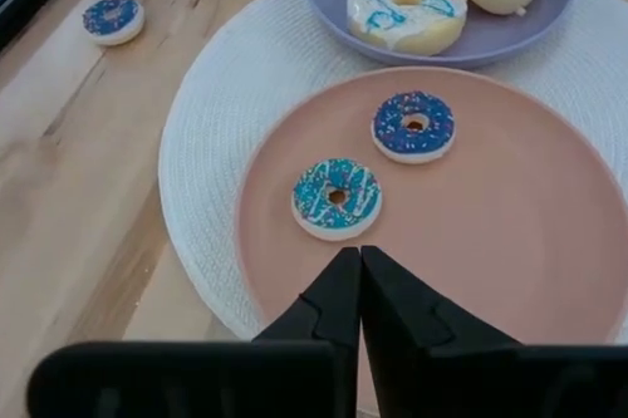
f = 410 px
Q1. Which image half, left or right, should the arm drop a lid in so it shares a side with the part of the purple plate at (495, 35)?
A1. Right

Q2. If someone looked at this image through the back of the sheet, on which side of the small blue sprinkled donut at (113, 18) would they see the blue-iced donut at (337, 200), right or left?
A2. Left

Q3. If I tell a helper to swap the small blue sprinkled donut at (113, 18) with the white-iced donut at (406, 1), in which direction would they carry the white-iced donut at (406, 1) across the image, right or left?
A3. Left

